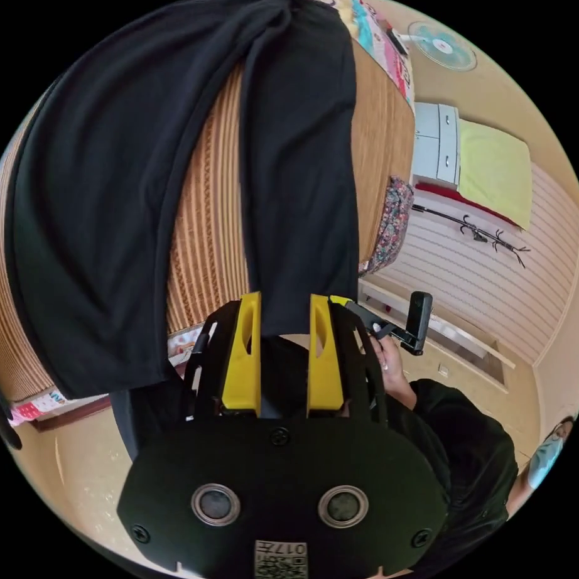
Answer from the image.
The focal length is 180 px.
Quick one: the spot at pixel <434, 363> or the spot at pixel <194, 268>, which is farther out from the camera?
Answer: The spot at pixel <434, 363>
Quick one: the spot at pixel <364, 164> or the spot at pixel <261, 193>, which is farther out from the camera?
Answer: The spot at pixel <364, 164>
Quick one: the spot at pixel <430, 364> or the spot at pixel <301, 175>, which is farther out from the camera?
Answer: The spot at pixel <430, 364>
